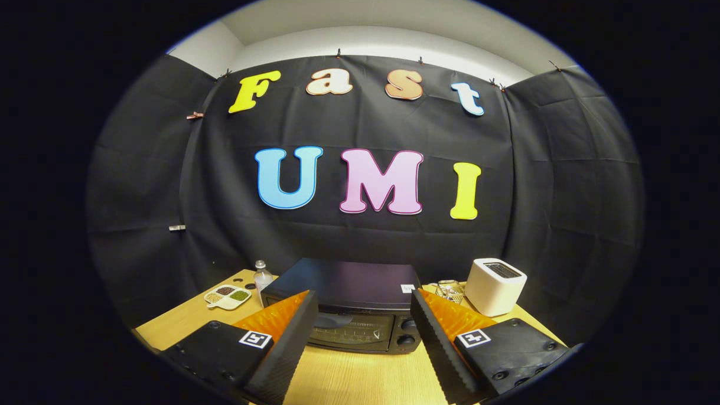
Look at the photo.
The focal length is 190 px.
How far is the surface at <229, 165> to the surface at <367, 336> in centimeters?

98.3 cm

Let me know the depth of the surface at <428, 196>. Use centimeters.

84.0 cm

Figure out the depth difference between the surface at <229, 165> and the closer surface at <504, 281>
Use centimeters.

42.4 cm

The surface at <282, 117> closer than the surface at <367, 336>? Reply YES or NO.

NO

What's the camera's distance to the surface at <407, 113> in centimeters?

85.1 cm

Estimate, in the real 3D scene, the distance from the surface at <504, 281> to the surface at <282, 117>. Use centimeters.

114.7 cm

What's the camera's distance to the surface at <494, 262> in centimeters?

50.8 cm

